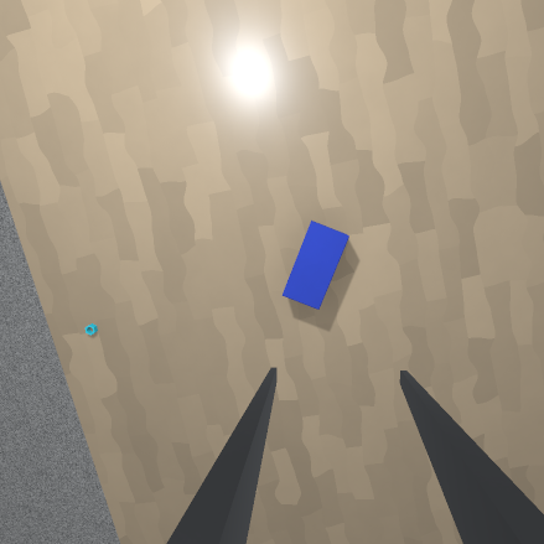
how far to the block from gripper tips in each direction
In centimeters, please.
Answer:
1.0 cm left, 0.8 cm up and 25.3 cm forward, gripper frame.
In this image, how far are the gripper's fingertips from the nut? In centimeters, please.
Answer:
Roughly 44.1 cm.
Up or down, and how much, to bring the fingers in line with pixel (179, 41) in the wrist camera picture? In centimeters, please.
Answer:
Offset is 26.9 cm up.
